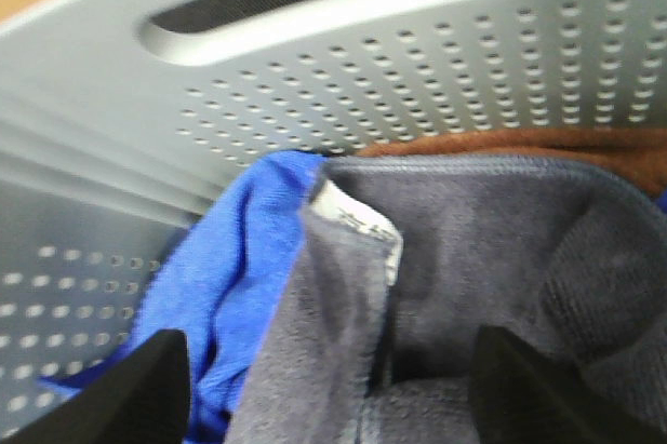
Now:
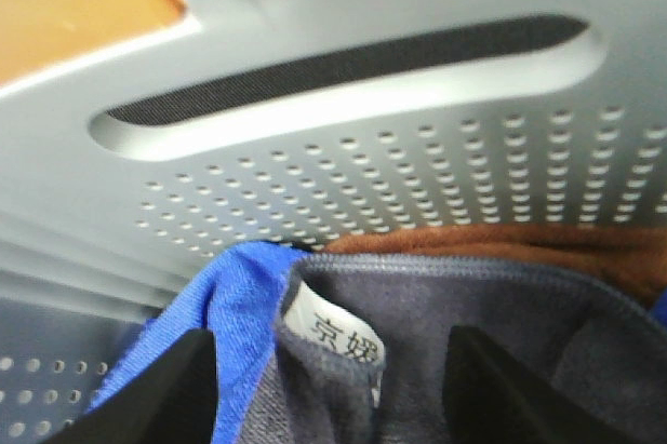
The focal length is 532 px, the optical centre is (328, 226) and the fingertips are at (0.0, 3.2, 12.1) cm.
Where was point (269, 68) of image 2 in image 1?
out of view
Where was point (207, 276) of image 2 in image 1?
[243, 181]
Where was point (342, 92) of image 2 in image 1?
out of view
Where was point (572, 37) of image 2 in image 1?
out of view
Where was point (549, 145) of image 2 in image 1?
[561, 40]
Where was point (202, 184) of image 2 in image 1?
[237, 90]
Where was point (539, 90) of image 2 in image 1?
out of view
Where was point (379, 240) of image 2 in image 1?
[403, 147]
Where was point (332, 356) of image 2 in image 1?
[352, 233]
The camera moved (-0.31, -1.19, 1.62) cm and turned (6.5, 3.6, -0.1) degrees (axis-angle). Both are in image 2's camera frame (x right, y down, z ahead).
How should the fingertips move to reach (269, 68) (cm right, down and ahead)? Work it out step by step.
Match in image 1: out of view, so can't triangulate
Estimated depth ≈ 12.4 cm
Right of the camera = (x − centre x) × depth / focal length = (269 − 328) × 12.4 / 532 = -1.4 cm
Down from the camera = (y − centre y) × depth / focal length = (68 − 226) × 12.4 / 532 = -3.7 cm
Offset = (right, down, depth) − fingertips = (-1.4, -3.7, 12.4) − (0.0, 3.2, 12.1) = (-1.4, -6.9, 0.3) cm
Between the fingers? no
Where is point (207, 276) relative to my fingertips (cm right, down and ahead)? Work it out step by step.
Match in image 1: (243, 181)
Lens distortion: small
Corrected for the turn = (243, 181) rotated by (-6.5, -3.6, 0.1) degrees = (209, 241)
Disparity in y = 241 − 276 = -35 px
Pixels from centre = 241 − 226 = 15 px
Depth = (focal length × move down − pixels from centre × move ahead) / disparity = (532 × (-1.19) − 15 × 1.62) / (-35) = (-633.08 − 24.3) / (-35) = -657.38 / (-35) = 18.8 cm
Right of the camera = (x − centre x) × depth / focal length = (207 − 328) × 18.8 / 532 = -4.3 cm
Down from the camera = (y − centre y) × depth / focal length = (276 − 226) × 18.8 / 532 = 1.8 cm
Offset = (right, down, depth) − fingertips = (-4.3, 1.8, 18.8) − (0.0, 3.2, 12.1) = (-4.3, -1.4, 6.7) cm
Between the fingers? no
